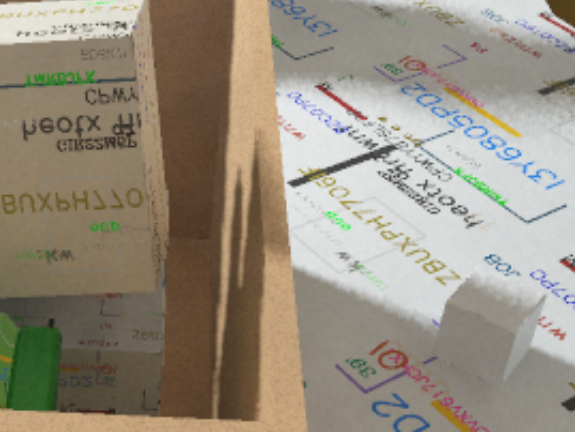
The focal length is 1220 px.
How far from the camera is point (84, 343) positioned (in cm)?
46.4

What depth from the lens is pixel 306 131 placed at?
0.86m

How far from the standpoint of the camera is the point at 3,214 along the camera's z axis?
42.1cm

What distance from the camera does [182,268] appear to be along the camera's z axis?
0.72 m

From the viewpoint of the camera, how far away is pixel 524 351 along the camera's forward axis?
68.9 centimetres
